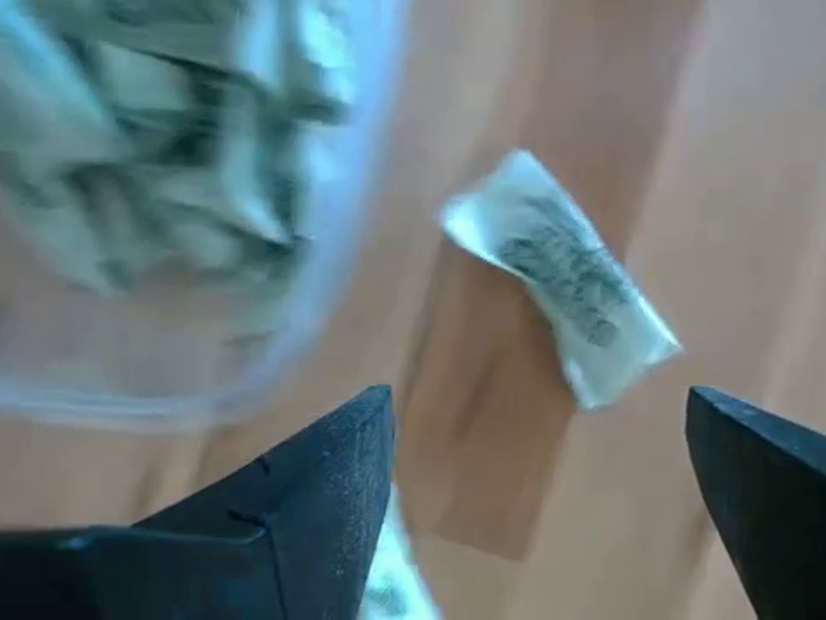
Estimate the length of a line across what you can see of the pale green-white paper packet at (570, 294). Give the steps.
Real span ~ 6.3 cm
Endpoints: (483, 181), (637, 380)
Span in the image = sqrt((637 - 483)**2 + (380 - 181)**2) = 252 px
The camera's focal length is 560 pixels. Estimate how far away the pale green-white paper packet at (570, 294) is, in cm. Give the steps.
Distance = focal length * real span / span in the image = 560 * 6.3 / 252 = 14.0 cm
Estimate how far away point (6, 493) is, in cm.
14.3
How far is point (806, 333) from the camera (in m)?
0.143
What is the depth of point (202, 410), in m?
0.142
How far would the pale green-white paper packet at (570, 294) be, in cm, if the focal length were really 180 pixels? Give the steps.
Distance = focal length * real span / span in the image = 180 * 6.3 / 252 = 4.5 cm
